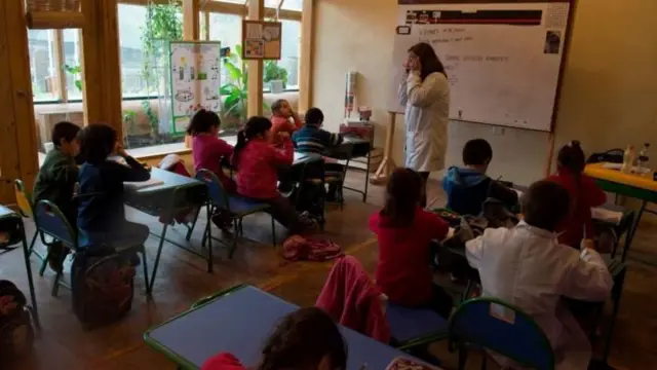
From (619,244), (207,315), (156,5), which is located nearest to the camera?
(207,315)

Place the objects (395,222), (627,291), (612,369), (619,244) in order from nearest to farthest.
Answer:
(395,222) < (612,369) < (627,291) < (619,244)

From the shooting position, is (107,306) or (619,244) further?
(619,244)

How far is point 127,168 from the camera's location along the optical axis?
9.90 ft

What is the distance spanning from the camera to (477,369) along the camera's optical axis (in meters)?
2.67

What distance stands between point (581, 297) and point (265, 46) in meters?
4.90

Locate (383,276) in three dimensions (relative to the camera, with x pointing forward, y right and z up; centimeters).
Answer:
(235, 24, -40)

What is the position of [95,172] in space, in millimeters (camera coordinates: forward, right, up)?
(2895, -1232, 68)

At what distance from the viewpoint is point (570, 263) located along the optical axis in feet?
6.11

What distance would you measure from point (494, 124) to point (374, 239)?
1.94m

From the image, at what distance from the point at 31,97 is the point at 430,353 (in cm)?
380

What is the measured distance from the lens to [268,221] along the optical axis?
186 inches

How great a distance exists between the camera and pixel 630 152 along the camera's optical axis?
3717mm

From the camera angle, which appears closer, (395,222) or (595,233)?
(395,222)

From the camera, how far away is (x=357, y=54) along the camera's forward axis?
6719 mm

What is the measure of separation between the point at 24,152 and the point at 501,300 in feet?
13.8

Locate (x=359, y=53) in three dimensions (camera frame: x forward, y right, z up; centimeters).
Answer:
(670, 38, 161)

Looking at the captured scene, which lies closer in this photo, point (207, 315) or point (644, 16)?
point (207, 315)

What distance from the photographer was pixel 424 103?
4.04 m

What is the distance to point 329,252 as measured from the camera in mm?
3973

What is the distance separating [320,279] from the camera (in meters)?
3.59

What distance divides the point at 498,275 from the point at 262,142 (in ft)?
7.83

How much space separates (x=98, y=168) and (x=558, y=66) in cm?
392
